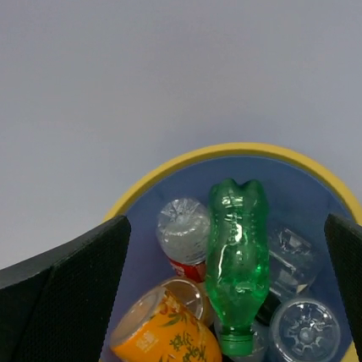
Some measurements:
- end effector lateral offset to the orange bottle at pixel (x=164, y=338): Left by 0.049 metres
